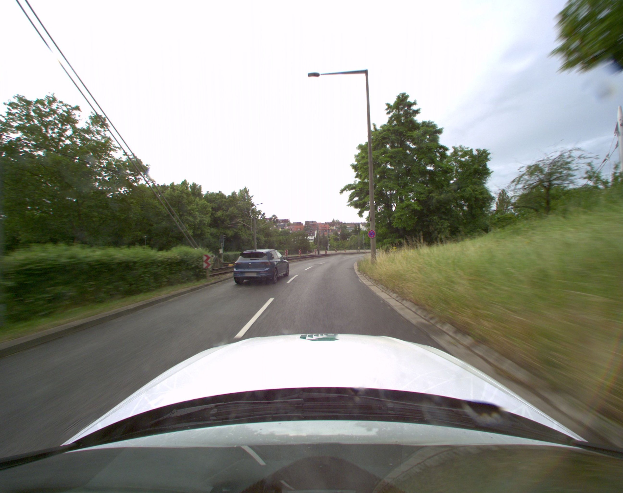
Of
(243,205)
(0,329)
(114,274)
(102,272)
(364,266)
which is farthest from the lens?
(243,205)

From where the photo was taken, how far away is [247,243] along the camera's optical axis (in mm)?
49037

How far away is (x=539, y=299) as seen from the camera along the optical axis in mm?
3240

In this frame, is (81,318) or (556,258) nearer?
(556,258)

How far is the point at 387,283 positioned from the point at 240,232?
42.6m

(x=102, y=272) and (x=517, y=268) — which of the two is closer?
(x=517, y=268)

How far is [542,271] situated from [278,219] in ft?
81.1

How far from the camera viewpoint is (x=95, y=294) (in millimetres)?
6439

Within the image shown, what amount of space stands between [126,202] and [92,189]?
9.76ft

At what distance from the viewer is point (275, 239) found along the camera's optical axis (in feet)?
194

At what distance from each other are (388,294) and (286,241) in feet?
228

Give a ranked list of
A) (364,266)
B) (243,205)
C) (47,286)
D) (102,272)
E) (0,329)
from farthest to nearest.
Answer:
1. (243,205)
2. (364,266)
3. (102,272)
4. (47,286)
5. (0,329)

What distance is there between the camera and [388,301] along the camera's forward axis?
241 inches

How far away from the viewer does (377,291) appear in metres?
7.36

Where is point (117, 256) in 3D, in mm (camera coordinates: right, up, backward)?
(-5867, -342, -6887)

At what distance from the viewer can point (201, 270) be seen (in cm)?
1072

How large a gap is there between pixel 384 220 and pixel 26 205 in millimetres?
36143

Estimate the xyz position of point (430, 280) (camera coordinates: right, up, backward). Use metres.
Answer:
(2.43, -0.73, -4.95)

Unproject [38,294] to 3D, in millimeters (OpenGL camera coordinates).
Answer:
(-6085, -1072, -5115)

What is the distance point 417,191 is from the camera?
21866mm

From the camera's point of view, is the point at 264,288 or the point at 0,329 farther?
the point at 264,288

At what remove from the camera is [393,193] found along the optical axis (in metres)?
23.8

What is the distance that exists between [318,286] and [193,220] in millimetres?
31860
